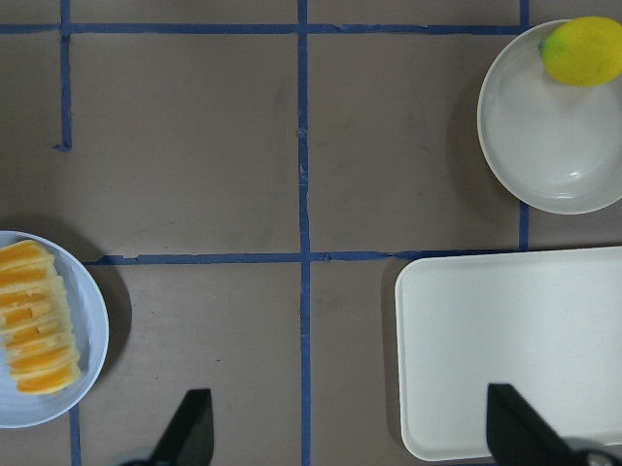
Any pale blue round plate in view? yes
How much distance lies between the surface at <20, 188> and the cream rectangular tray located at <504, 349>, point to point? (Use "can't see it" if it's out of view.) 53.0 cm
